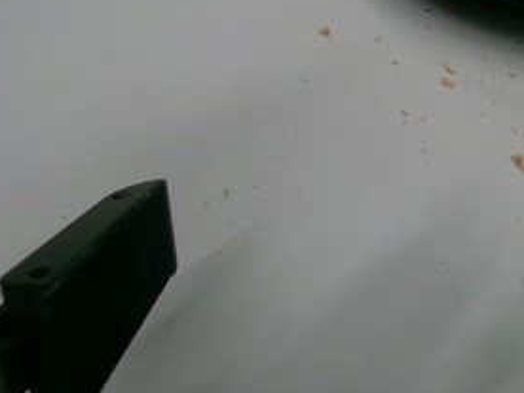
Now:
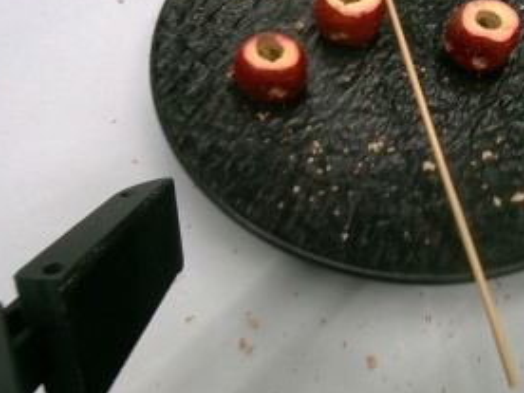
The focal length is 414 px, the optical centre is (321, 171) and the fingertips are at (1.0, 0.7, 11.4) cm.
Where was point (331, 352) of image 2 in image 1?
[523, 94]
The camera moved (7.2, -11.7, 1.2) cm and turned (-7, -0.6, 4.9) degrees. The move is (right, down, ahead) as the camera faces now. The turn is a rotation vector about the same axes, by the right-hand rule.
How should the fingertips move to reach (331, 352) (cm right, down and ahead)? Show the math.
Match in image 1: (523, 94)
Lens distortion: small
Without the rotation = (523, 94) rotated by (7, 0.6, -4.9) degrees = (526, 22)
Parallax in y = 22 - 352 = -330 px
Pixels from centre = 22 - 171 = -149 px
Depth = (focal length × move down - pixels from centre × move ahead) / parallax = (414 × (-11.7) - (-149) × 1.2) / (-330) = (-4843.8 - (-178.8)) / (-330) = -4665 / (-330) = 14.1 cm
Right of the camera = (x - centre x) × depth / focal length = (331 - 321) × 14.1 / 414 = 0.3 cm
Down from the camera = (y - centre y) × depth / focal length = (352 - 171) × 14.1 / 414 = 6.2 cm
Offset = (right, down, depth) - fingertips = (0.3, 6.2, 14.1) - (1.0, 0.7, 11.4) = (-0.7, 5.5, 2.7) cm
Between the fingers? no
